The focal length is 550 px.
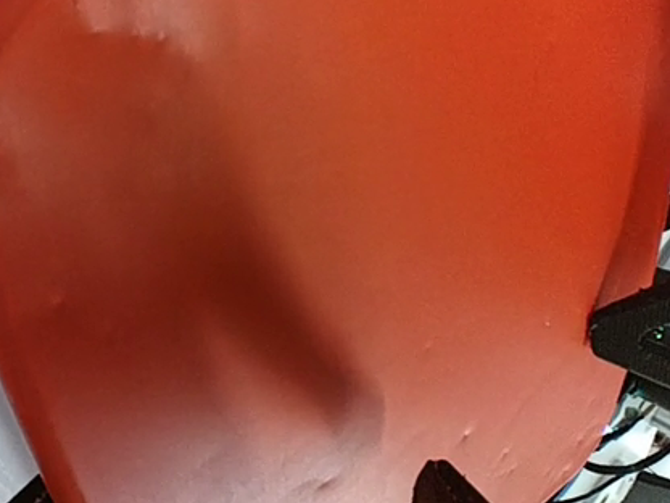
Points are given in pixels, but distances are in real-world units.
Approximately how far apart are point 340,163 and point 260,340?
30mm

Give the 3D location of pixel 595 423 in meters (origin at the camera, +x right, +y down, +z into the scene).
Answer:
(0.107, 0.069, 0.200)

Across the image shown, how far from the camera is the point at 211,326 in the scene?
0.259ft

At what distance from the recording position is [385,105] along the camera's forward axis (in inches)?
3.24

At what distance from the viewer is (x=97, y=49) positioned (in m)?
0.056

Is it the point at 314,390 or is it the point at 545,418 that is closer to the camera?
the point at 314,390

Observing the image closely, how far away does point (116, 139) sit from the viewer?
0.061 meters

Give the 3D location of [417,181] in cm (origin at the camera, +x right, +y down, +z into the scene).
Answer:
(1.4, -1.2, 9.2)

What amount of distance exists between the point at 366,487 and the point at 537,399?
6.4 centimetres

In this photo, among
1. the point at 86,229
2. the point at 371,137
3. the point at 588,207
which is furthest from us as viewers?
the point at 588,207

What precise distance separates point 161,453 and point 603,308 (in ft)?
0.428

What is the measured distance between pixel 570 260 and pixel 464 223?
0.050 m

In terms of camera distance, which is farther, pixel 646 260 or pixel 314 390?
pixel 646 260

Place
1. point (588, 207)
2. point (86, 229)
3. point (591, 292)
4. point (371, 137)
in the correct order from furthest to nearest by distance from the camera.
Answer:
point (591, 292) > point (588, 207) > point (371, 137) > point (86, 229)

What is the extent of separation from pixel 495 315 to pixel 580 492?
16.77 inches

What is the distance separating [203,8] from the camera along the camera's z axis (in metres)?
0.062

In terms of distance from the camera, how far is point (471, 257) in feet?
0.357

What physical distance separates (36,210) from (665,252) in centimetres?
49.4

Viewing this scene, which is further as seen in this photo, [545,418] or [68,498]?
[545,418]

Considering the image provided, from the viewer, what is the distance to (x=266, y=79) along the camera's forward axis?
0.070 metres

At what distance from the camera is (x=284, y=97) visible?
0.073 m

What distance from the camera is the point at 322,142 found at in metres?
0.079

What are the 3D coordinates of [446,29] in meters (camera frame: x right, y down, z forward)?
(0.019, -0.036, 0.084)
